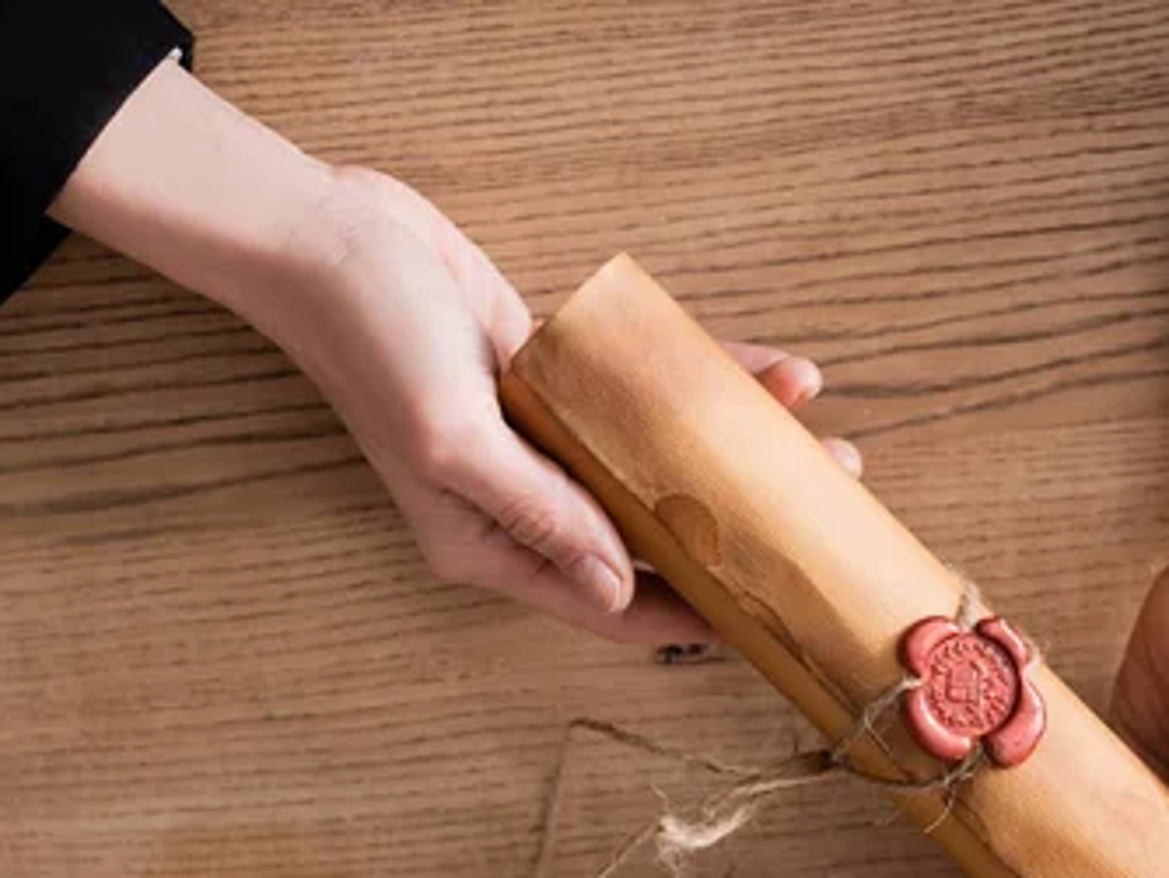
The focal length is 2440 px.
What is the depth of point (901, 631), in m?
0.548
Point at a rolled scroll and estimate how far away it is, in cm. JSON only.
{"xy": [894, 634], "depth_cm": 54.8}
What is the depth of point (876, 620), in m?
0.548
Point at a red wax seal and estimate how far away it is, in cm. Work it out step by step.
Location: (971, 690)
Edges: (918, 624), (1023, 757)
Apparent size = sqrt((1023 - 918)**2 + (757 - 624)**2) = 169 px
Physical size ~ 3.8 cm
Depth = focal length * physical size / apparent size = 2440 * 3.8 / 169 = 54.9 cm
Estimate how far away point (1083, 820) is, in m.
0.559
